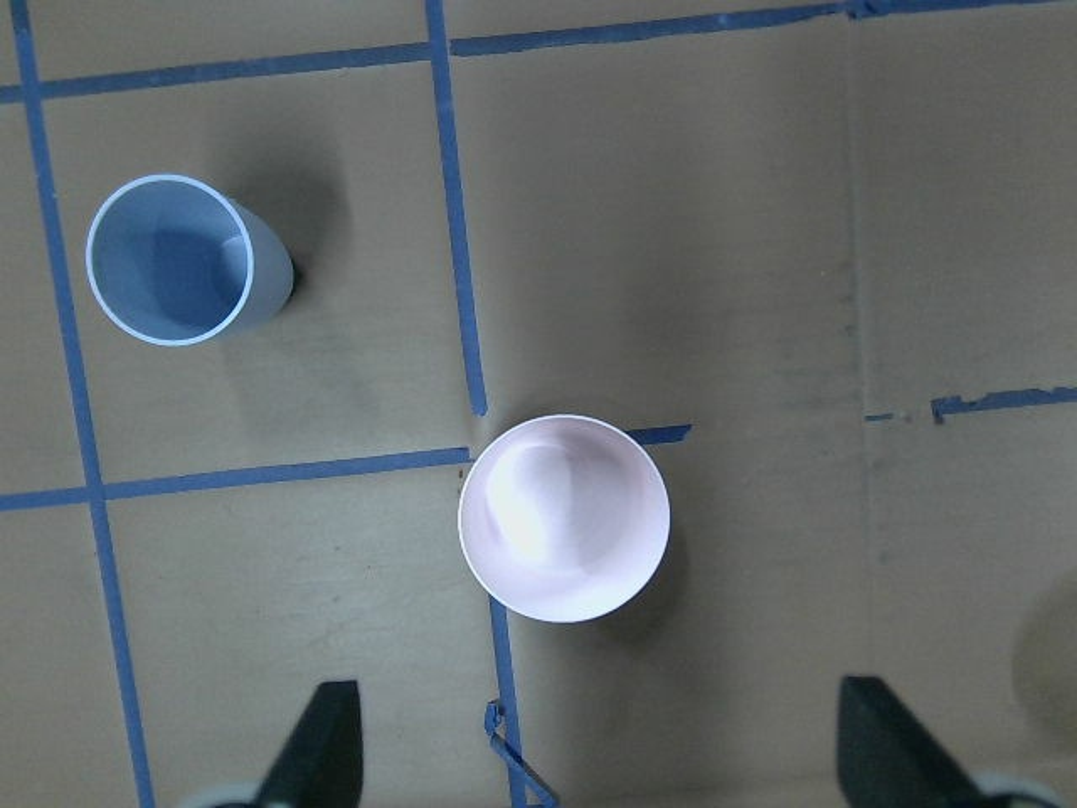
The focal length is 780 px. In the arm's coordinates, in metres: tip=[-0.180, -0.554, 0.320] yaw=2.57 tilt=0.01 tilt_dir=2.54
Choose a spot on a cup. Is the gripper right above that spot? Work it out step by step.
Cup: pixel (185, 268)
Spot straight below the gripper: (559, 447)
Error right in the picture ≈ -0.210 m
Error up in the picture ≈ 0.106 m
Picture right, in the arm's axes = (cos(yaw), sin(yaw)) = (cos(2.57), sin(2.57)) = (-0.841, 0.541)
Picture up, in the arm's axes = (-sin(yaw), cos(yaw)) = (-0.541, -0.841)
Move = error right · picture right + error up · picture up = -0.210 · (-0.841, 0.541) + 0.106 · (-0.541, -0.841) = (0.119, -0.203) m
Goal = tip + move = (-0.180, -0.554) + (0.119, -0.203) = (-0.061, -0.757) m
Length of the move = √(0.119² + (-0.203)²) = 0.235 m
Lined up (within 0.02 m)? 0.235 ≥ 0.02, so no
